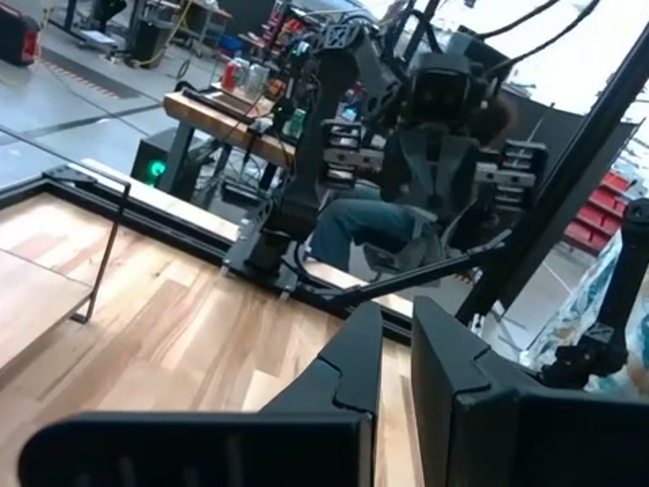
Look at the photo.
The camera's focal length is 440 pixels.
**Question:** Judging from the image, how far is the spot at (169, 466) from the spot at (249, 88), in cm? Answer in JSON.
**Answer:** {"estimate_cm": 220}

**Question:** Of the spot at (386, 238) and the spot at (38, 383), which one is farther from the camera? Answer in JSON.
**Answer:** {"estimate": "spot at (386, 238)"}

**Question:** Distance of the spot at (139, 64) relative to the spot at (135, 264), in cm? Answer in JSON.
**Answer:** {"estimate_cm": 569}

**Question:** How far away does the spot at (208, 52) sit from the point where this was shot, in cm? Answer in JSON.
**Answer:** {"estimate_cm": 554}

